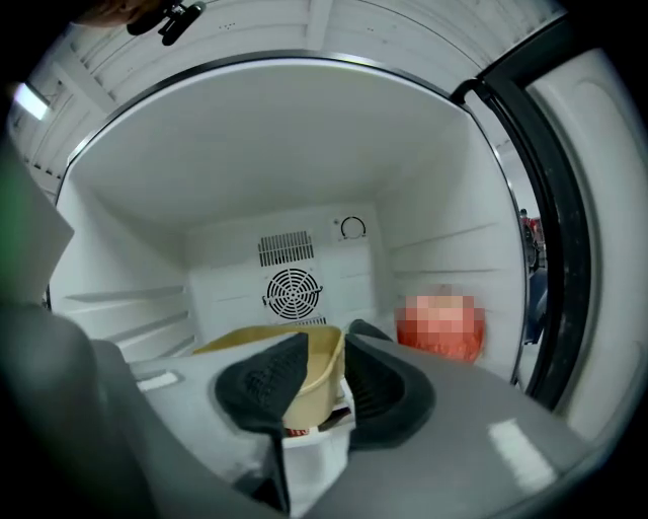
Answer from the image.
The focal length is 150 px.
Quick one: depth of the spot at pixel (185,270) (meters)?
0.206 metres
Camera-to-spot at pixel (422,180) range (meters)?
0.157 metres
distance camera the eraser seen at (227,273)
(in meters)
I can't answer that: there isn't an eraser in the photo.
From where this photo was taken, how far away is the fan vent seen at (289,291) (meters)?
0.238 metres
